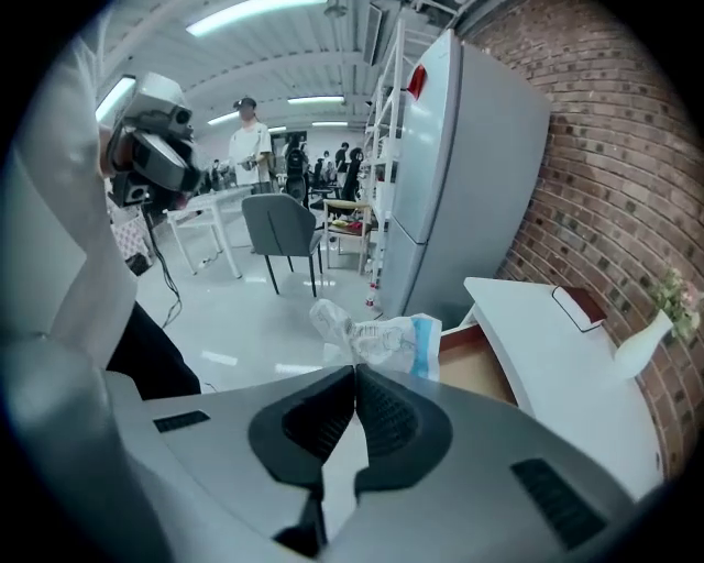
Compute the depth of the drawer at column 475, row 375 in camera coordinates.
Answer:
about 16.9 inches
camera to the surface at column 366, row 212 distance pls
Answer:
about 56.8 inches
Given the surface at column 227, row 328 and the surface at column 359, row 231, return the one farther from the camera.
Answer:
the surface at column 359, row 231
